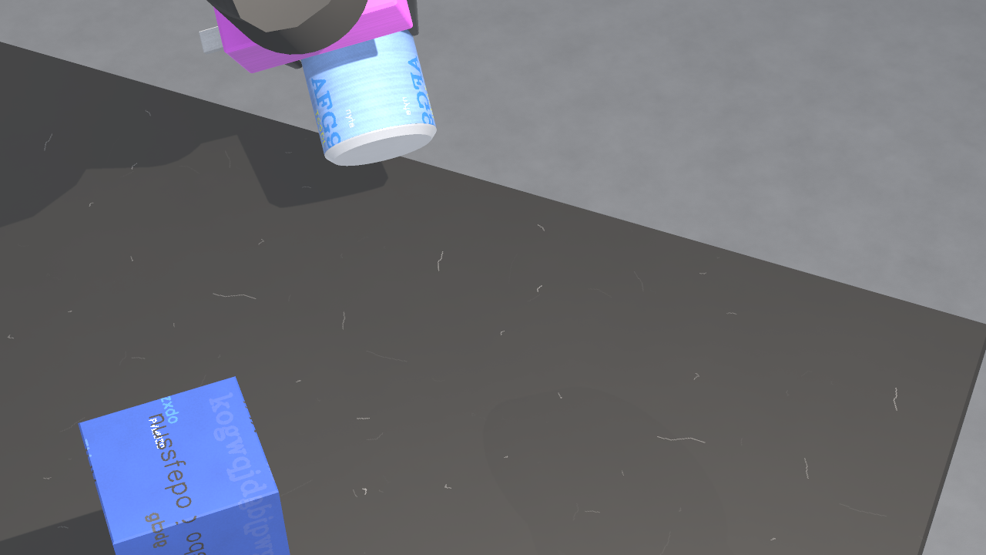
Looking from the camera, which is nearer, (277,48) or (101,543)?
(277,48)

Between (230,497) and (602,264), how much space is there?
0.411m

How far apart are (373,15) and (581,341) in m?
0.276

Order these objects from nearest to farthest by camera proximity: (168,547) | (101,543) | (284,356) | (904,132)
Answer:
1. (168,547)
2. (101,543)
3. (284,356)
4. (904,132)

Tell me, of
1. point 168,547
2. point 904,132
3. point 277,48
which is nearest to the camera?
point 168,547

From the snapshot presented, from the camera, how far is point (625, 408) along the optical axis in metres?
1.013

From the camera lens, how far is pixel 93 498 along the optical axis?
0.975 m

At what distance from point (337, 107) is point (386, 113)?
0.029 meters

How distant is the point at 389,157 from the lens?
40.28 inches

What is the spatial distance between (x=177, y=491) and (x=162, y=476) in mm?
11

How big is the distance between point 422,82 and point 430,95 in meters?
1.178

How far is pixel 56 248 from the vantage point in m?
1.109

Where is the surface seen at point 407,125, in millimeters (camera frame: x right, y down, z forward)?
(-48, -85, 972)

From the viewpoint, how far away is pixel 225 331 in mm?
1059

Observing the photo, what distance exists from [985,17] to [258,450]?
1.721 metres

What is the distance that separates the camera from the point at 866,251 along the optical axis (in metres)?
1.969

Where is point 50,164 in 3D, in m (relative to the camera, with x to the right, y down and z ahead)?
(-0.296, -0.075, 1.163)

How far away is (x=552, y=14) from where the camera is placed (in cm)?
227.0

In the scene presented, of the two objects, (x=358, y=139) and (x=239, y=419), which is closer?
(x=239, y=419)

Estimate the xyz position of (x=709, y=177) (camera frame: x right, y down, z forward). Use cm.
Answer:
(25.6, -11.8, 205.6)

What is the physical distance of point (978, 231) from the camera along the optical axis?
78.25 inches

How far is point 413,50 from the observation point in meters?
0.994
